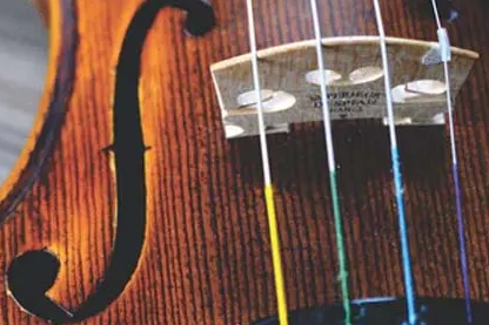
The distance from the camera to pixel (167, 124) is 27.2 centimeters.
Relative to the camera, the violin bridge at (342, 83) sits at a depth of 26.1 centimeters.
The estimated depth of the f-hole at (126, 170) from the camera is 26.9 centimeters.
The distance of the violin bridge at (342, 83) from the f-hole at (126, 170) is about 4.3 centimeters.
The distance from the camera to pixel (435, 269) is 25.6 centimeters.
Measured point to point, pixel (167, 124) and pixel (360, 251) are 4.3 centimeters apart.
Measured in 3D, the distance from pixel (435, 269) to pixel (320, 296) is 2.2 centimeters.
